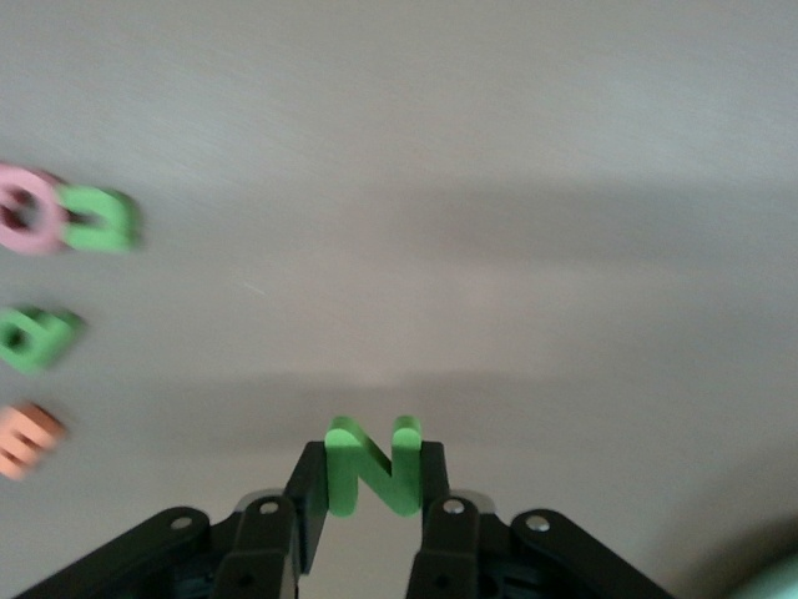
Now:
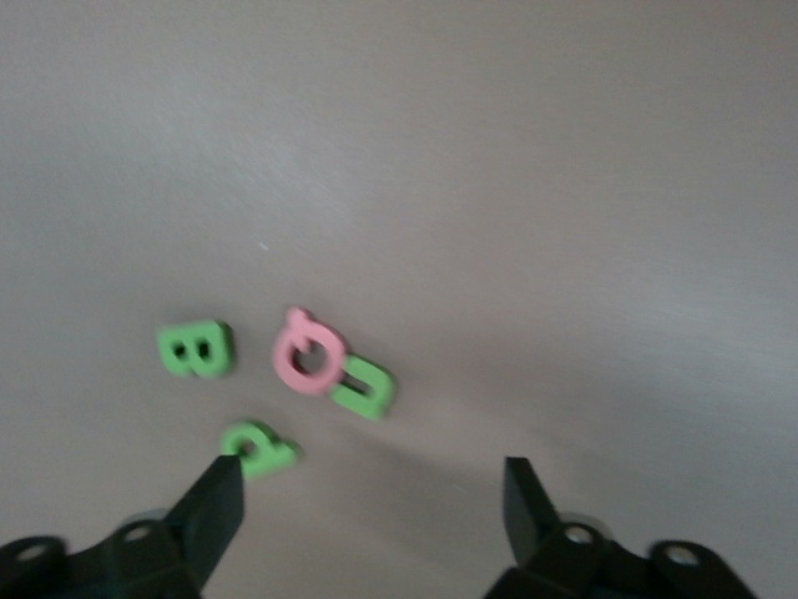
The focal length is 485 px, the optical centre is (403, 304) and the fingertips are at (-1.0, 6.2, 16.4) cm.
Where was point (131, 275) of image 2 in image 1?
out of view
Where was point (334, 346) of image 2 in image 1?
[38, 185]
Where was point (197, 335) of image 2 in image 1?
out of view
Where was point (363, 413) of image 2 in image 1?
[109, 248]
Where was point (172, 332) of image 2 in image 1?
out of view
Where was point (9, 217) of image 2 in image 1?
out of view
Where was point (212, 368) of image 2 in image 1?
out of view
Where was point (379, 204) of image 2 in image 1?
out of view
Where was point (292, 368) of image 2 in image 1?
[11, 230]
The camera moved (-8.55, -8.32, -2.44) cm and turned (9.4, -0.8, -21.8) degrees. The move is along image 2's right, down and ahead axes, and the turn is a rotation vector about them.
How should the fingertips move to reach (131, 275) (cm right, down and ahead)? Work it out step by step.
In image 1: out of view, so can't triangulate
Depth by eye ≈ 23.2 cm
Right of the camera = (x − centre x) × depth ÷ focal length = (131 − 403) × 23.2 ÷ 485 = -13.0 cm
Down from the camera = (y − centre y) × depth ÷ focal length = (275 − 304) × 23.2 ÷ 485 = -1.4 cm
From the fingertips = (right, down, depth) − fingertips = (-13.0, -1.4, 23.2) − (-1.0, 6.2, 16.4) = (-12.0, -7.6, 6.8) cm
Would closing now pinch that exact spot? no
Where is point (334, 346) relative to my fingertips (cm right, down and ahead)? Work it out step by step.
In image 1: (38, 185)
Lens distortion: small
With the camera's turn undone = (38, 185) rotated by (-9.4, 0.8, 21.8) degrees = (117, 148)
Disparity in x = 117 − 334 = -217 px
Pixels from centre = 117 − 403 = -286 px
Depth = (focal length × move right − pixels from centre × move ahead) ÷ disparity = (485 × (-8.55) − (-286) × (-2.44)) ÷ (-217) = (-4146.75 − 697.84) ÷ (-217) = -4844.59 ÷ (-217) = 22.3 cm
Right of the camera = (x − centre x) × depth ÷ focal length = (334 − 403) × 22.3 ÷ 485 = -3.2 cm
Down from the camera = (y − centre y) × depth ÷ focal length = (346 − 304) × 22.3 ÷ 485 = 1.9 cm
From the fingertips = (right, down, depth) − fingertips = (-3.2, 1.9, 22.3) − (-1.0, 6.2, 16.4) = (-2.2, -4.3, 5.9) cm
Would closing now pinch that exact spot? no
